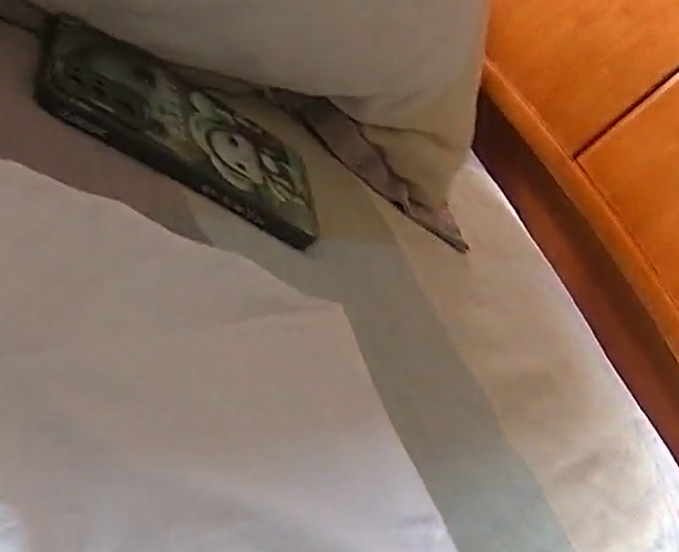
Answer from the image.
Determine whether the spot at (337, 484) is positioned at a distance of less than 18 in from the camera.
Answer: yes
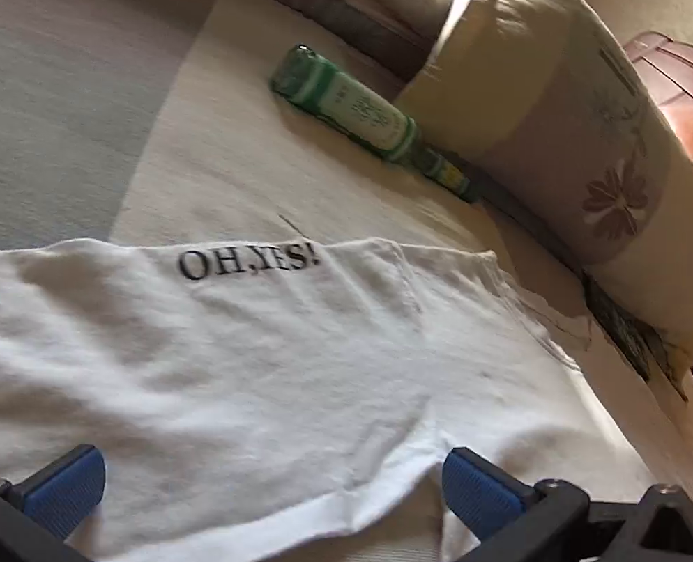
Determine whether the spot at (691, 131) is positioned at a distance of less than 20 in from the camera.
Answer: no
